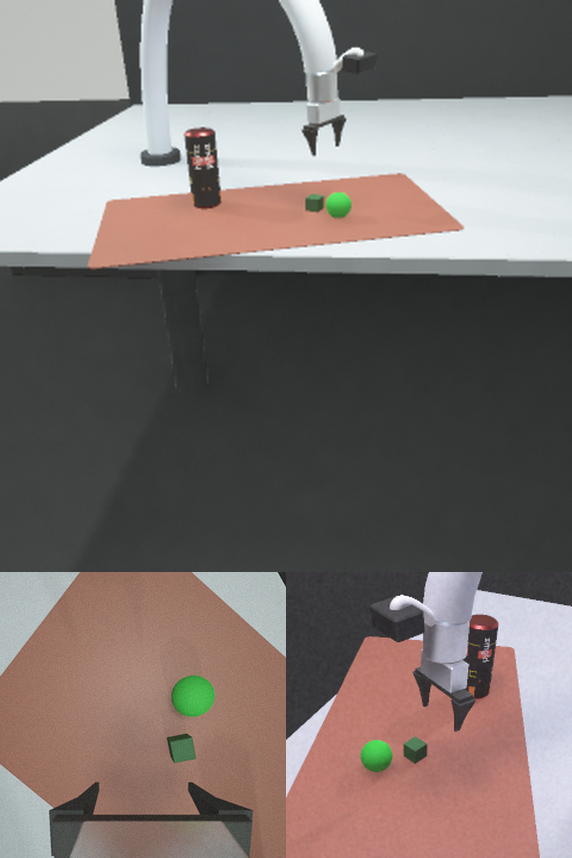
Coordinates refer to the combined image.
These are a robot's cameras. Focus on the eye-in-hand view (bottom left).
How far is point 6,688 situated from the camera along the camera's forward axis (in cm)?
21.8

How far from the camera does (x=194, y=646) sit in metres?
0.22

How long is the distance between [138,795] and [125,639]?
185mm

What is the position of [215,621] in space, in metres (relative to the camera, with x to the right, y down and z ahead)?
(0.079, -0.104, 0.220)

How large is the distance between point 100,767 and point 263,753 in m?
0.19

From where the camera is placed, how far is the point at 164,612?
0.711 feet

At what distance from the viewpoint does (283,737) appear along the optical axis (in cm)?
23.5

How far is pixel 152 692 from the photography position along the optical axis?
22.4 cm

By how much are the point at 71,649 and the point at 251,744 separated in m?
0.23

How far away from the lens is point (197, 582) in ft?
0.71

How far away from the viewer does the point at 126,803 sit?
0.773ft

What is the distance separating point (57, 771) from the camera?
0.751 feet

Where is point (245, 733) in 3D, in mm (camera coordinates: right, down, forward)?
(117, 22, 233)

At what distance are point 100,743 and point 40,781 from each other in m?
0.09
